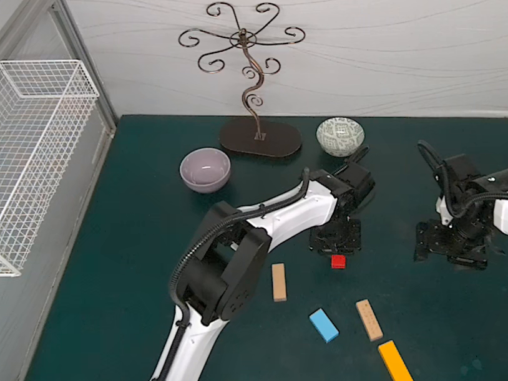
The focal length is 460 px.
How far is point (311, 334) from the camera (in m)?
0.877
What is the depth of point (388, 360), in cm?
83.5
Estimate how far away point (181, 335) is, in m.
0.599
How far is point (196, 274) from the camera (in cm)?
58.1
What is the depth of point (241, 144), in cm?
116.6
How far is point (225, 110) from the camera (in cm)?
123.8
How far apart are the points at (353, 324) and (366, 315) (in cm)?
3.0
